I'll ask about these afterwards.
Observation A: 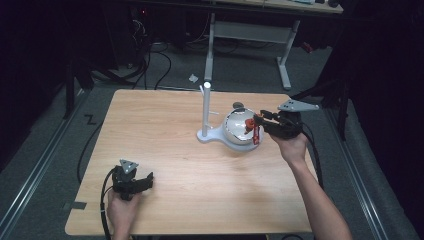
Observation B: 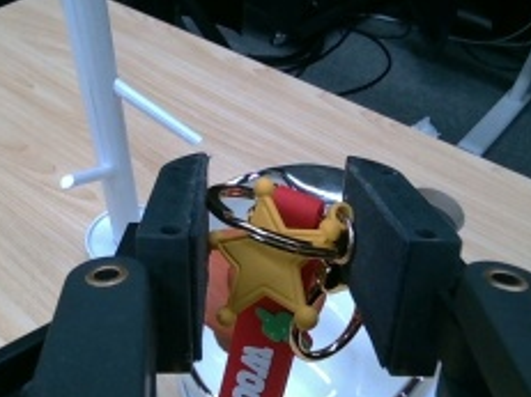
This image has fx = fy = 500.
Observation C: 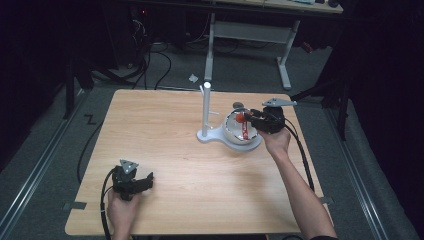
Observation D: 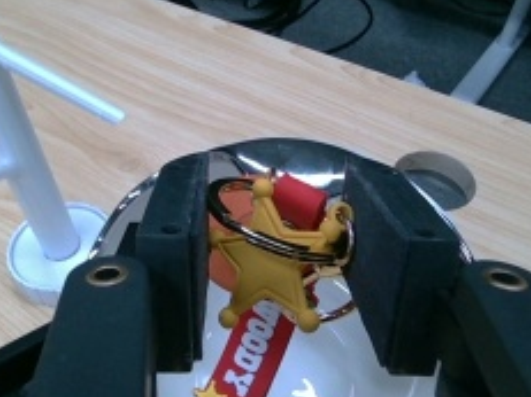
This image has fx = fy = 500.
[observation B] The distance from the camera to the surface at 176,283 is eight centimetres.
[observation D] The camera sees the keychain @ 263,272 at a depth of ten centimetres.
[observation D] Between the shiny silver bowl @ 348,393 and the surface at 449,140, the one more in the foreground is the shiny silver bowl @ 348,393.
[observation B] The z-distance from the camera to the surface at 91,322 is six centimetres.
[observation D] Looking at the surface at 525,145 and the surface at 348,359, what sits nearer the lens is the surface at 348,359.
